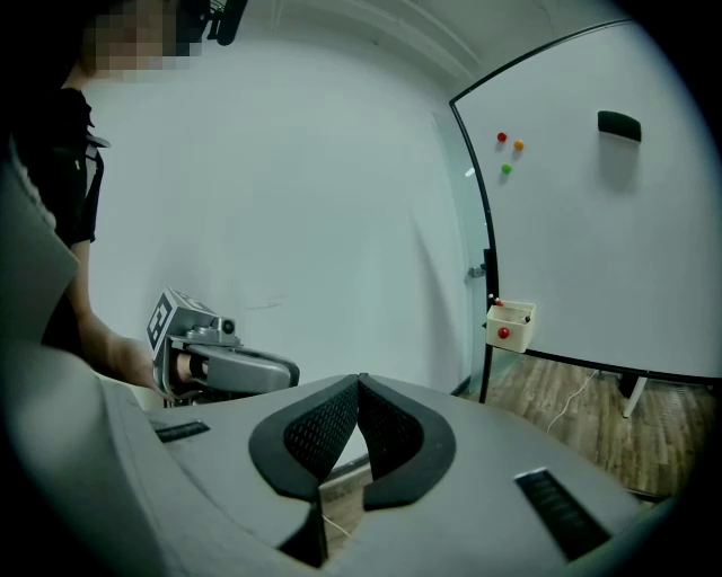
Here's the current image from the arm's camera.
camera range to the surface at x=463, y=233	112 cm.
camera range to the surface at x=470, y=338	121 cm.
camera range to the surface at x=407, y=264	87 cm.
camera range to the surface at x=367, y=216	75 cm.
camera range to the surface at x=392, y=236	82 cm.
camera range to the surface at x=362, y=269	75 cm.
